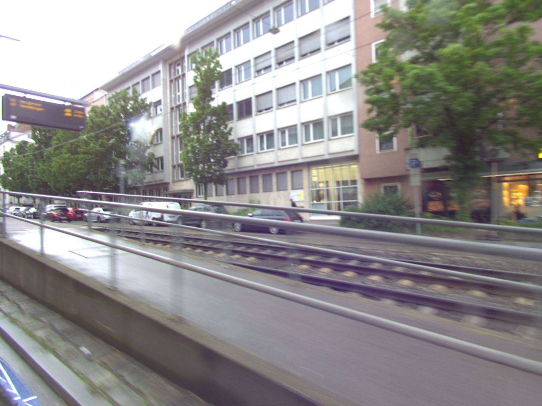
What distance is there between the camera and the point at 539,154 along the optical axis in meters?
13.5

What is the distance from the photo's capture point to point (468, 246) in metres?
13.6

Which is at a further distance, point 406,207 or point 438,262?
point 406,207

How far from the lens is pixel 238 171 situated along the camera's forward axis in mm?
28708

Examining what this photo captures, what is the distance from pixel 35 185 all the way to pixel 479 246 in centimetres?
5405

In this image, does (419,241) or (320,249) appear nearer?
(320,249)

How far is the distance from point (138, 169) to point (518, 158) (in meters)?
30.3

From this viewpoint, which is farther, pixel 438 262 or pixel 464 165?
pixel 464 165

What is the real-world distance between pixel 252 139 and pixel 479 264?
21.5 meters

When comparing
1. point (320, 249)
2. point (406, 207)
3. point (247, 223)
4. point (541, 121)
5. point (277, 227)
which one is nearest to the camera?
point (320, 249)

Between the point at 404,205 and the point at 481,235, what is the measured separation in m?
3.67

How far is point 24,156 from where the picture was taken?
194 feet

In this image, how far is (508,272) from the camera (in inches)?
309

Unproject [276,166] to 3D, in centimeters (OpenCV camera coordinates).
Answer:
(42, -276, 2609)

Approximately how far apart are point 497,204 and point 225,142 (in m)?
17.9

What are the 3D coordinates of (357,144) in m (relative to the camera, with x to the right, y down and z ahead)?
(5.54, -3.65, 21.76)

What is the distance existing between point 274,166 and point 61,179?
2745 centimetres

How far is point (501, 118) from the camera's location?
1348 centimetres

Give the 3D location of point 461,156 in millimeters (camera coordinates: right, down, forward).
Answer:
(8122, -1946, 14433)

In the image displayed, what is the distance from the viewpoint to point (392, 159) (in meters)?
20.3

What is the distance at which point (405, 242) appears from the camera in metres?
15.3

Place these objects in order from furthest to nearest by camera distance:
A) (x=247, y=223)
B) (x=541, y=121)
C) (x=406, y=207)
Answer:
1. (x=247, y=223)
2. (x=406, y=207)
3. (x=541, y=121)

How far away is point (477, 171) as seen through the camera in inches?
579
